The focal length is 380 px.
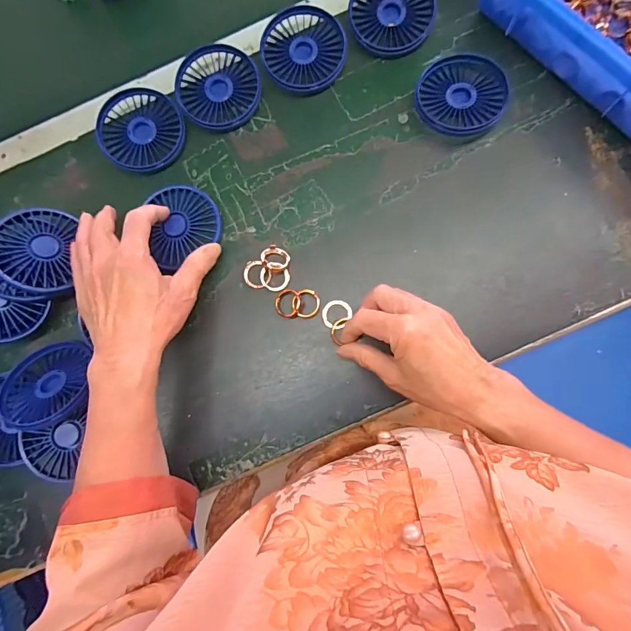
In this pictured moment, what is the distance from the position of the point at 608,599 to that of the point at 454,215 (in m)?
0.305

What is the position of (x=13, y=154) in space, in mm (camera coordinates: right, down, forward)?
(-339, -181, 421)

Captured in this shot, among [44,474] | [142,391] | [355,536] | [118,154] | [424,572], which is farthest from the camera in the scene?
[118,154]

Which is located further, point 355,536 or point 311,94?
point 311,94

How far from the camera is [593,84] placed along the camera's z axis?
34.8cm

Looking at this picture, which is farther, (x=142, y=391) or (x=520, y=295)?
(x=520, y=295)

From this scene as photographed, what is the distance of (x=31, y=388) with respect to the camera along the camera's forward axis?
35.0 cm

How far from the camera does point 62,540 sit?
259 millimetres

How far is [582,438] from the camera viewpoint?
28.6cm

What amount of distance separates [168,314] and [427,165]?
0.940ft

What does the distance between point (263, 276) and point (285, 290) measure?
0.082 feet

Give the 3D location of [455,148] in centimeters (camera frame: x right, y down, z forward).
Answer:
(14.1, -16.8, 37.6)

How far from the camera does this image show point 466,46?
38.6cm

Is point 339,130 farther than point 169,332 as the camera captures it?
Yes

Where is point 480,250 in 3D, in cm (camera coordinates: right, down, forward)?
(16.1, -6.3, 36.6)

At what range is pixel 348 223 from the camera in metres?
0.379

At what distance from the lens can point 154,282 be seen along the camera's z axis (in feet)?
1.004

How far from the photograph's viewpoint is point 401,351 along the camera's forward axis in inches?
11.53

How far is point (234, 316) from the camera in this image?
14.59 inches

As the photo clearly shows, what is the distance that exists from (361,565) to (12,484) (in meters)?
0.364

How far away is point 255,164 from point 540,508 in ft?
1.217

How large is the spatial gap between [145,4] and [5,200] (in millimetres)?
326

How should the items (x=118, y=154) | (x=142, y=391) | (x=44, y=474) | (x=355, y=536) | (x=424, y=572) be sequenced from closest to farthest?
(x=424, y=572), (x=355, y=536), (x=142, y=391), (x=44, y=474), (x=118, y=154)
